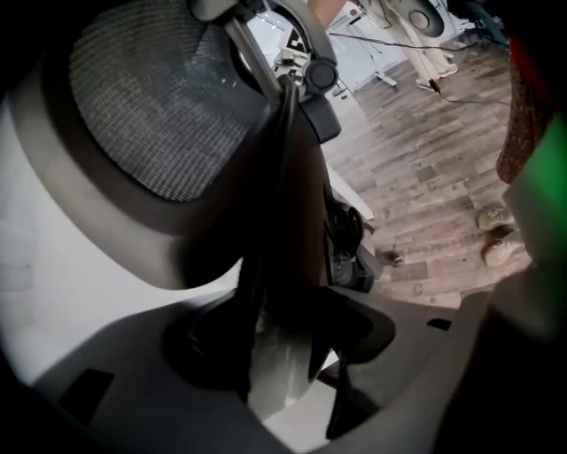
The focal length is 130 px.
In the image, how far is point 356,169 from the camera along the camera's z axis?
3.508ft

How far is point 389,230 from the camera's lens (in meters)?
0.756

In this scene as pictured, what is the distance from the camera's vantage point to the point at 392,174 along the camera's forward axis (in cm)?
80.0

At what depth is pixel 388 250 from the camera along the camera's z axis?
0.729 m

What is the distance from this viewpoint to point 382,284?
700mm

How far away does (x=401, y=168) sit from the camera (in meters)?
0.749

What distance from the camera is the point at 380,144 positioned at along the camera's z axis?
921mm

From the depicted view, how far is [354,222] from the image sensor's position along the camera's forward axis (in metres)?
0.341

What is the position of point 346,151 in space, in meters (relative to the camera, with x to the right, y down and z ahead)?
(0.653, -0.776, 1.193)

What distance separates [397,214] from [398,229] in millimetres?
105

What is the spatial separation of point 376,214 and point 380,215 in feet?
0.123

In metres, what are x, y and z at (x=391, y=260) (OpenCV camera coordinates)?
(0.680, 0.213, 0.698)

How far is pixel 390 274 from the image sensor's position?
0.678m

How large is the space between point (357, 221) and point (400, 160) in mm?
944

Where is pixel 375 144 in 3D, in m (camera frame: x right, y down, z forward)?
(0.834, -0.750, 0.960)
